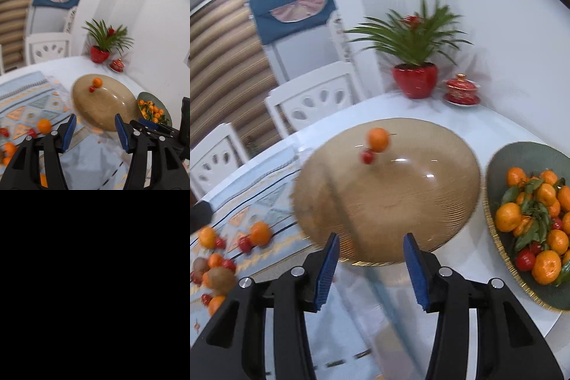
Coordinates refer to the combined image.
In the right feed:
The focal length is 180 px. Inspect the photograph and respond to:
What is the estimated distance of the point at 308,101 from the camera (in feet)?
1.98

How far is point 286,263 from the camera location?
0.764 ft

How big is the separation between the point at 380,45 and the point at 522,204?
1.901ft

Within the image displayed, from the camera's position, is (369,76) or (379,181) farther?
(369,76)

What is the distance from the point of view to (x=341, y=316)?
0.17 m

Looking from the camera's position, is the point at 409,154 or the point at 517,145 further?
the point at 409,154

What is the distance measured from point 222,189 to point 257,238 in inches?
15.62

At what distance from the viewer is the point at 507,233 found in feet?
0.66

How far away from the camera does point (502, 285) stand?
6.1cm

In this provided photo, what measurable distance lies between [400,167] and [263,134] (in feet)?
5.76

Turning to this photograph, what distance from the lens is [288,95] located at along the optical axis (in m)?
0.55

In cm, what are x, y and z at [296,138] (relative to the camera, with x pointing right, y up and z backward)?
(-27.0, 17.2, -52.8)

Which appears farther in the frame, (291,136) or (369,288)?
(291,136)

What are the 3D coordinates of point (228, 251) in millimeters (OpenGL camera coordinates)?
(-314, -128, -263)

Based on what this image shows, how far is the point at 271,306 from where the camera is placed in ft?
0.20

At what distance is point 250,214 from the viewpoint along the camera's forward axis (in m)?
0.31

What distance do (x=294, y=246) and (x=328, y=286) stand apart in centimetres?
20.3
